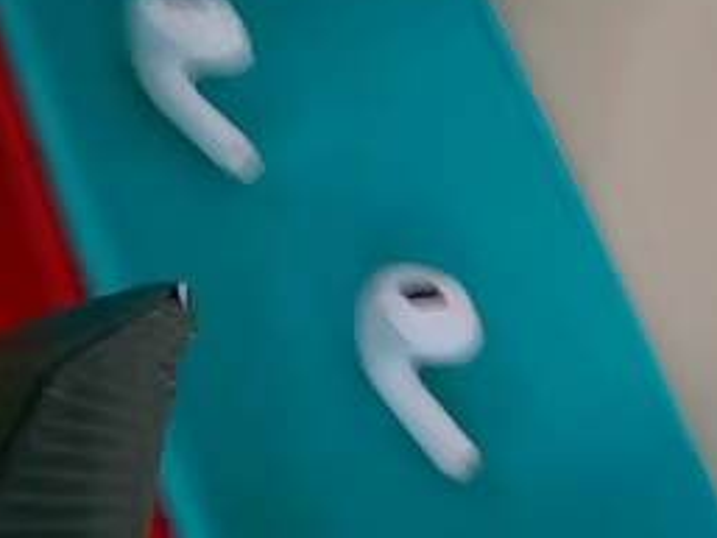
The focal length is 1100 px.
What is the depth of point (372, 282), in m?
0.222
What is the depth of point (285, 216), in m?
0.223
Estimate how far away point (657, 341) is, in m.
0.228
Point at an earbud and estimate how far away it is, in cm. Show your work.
Pixel: (417, 313)
Edges: (419, 266), (419, 444)
Size in the image = 444 - 266 = 178 px
Real size ≈ 3.4 cm
Depth = focal length · real size / size in the image = 1100 · 3.4 / 178 = 21.0 cm
